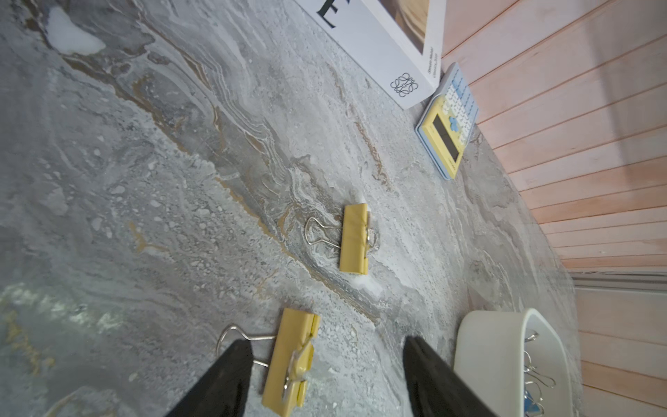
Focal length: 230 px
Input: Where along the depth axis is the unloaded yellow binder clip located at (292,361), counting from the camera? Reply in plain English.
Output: The unloaded yellow binder clip located at (292,361) sits about 0.132 m away.
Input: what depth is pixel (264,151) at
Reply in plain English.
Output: Looks like 0.158 m.
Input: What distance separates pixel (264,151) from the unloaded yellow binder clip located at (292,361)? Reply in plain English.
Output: Roughly 0.122 m.
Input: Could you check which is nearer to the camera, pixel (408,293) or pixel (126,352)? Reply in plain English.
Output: That's pixel (126,352).
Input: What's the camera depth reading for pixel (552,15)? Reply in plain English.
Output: Its depth is about 0.290 m.
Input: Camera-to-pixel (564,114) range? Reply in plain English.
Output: Its depth is about 0.369 m.
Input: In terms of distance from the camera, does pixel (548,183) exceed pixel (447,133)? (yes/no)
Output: yes
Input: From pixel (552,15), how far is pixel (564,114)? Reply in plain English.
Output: Looks like 0.149 m.
